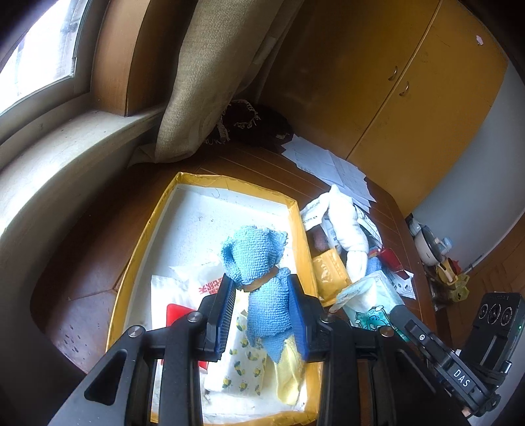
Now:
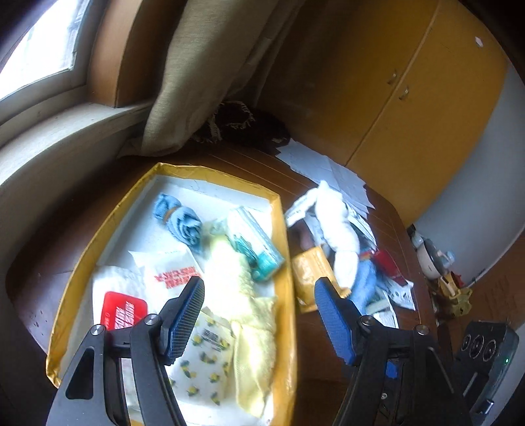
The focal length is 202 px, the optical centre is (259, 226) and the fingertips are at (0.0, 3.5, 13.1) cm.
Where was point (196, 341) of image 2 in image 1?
[244, 343]
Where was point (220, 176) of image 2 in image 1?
[241, 185]
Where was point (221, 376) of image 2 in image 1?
[261, 370]
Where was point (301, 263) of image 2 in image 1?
[319, 264]
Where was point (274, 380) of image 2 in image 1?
[307, 370]
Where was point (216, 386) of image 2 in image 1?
[258, 379]
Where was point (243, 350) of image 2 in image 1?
[279, 346]
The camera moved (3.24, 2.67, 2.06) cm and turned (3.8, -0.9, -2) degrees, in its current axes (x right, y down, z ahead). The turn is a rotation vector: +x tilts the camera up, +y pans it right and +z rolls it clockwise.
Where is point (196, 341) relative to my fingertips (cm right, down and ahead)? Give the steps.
Same point in image 1: (244, 343)
Lens distortion: too large to triangulate
Estimated depth ≈ 12.5 cm
Right of the camera ≈ -4.6 cm
Down from the camera ≈ 8.4 cm
Offset = (right, down, depth) - fingertips = (-4.6, 8.4, 12.5) - (0.0, 3.5, 13.1) = (-4.6, 4.9, -0.6) cm
Between the fingers? no
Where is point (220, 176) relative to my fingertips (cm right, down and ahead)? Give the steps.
Same point in image 1: (241, 185)
Lens distortion: small
Corrected for the turn = (241, 185) rotated by (-3.8, 0.9, 2) degrees = (246, 198)
Parallax in x = 246 - 220 = 26 px
Pixels from centre = 246 - 259 = -13 px
Depth = (focal length × move right - pixels from centre × move ahead) / parallax = (202 × 3.24 - (-13) × 2.06) / 26 = (654.48 - (-26.78)) / 26 = 681.26 / 26 = 26.2 cm
Right of the camera = (x - centre x) × depth / focal length = (220 - 259) × 26.2 / 202 = -5.1 cm
Down from the camera = (y - centre y) × depth / focal length = (176 - 226) × 26.2 / 202 = -6.5 cm
Offset = (right, down, depth) - fingertips = (-5.1, -6.5, 26.2) - (0.0, 3.5, 13.1) = (-5.1, -10.0, 13.1) cm
Between the fingers? no
